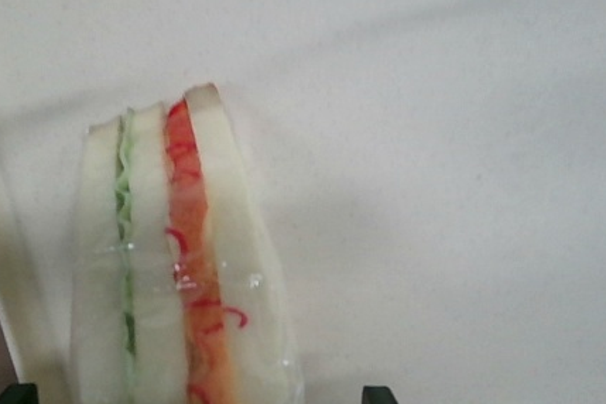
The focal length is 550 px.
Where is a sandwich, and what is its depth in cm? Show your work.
Pixel: (184, 339)
Opposite edges: (72, 319), (284, 317)
Span in the image = √((284 − 72)² + (319 − 317)²) = 212 px
Actual span ≈ 5.7 cm
Distance from the camera = focal length × actual span ÷ span in the image = 550 × 5.7 ÷ 212 = 14.8 cm
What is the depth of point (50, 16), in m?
0.19
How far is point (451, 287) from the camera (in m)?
0.20
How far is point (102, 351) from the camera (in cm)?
14.1
